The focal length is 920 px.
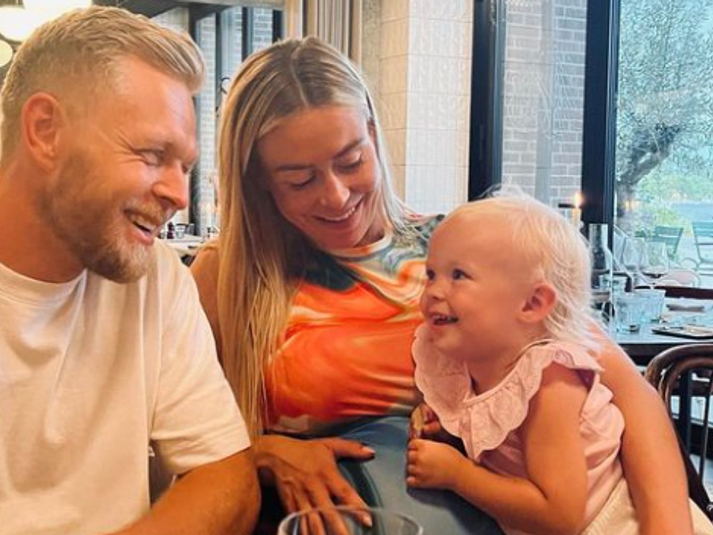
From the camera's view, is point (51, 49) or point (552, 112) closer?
point (51, 49)

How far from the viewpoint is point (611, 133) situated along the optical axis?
5048 millimetres

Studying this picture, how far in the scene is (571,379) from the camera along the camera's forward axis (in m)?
1.27

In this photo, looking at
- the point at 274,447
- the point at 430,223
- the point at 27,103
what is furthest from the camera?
the point at 430,223

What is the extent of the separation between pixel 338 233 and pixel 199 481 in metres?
0.50

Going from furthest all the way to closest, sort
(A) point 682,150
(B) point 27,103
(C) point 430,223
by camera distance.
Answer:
1. (A) point 682,150
2. (C) point 430,223
3. (B) point 27,103

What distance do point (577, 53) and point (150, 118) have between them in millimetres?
4421

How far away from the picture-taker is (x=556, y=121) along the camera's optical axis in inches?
208

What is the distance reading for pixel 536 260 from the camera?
1.32m

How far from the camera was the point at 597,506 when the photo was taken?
1308 millimetres

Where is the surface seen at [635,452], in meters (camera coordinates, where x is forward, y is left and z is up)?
(1.34, -0.40, -0.26)

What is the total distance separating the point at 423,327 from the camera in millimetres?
1453

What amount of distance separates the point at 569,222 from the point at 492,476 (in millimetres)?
429

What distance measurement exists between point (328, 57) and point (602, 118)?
380 centimetres

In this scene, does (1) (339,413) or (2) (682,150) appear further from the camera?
(2) (682,150)

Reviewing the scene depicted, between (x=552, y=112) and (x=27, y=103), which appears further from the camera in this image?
(x=552, y=112)

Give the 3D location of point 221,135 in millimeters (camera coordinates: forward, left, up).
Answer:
(1501, 222, 216)

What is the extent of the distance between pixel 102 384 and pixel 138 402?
0.05m

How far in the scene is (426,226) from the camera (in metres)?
1.65

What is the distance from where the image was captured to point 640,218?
501 cm

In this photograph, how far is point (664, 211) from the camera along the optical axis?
194 inches

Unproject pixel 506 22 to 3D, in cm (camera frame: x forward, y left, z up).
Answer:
(545, -88, 144)

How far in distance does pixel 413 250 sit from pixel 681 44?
12.2 ft
